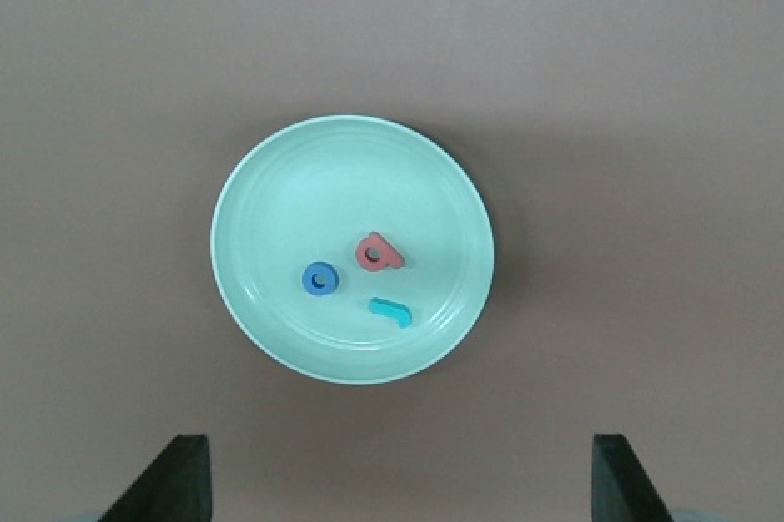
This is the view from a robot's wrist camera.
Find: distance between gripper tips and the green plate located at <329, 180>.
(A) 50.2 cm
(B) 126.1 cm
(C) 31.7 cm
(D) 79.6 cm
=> C
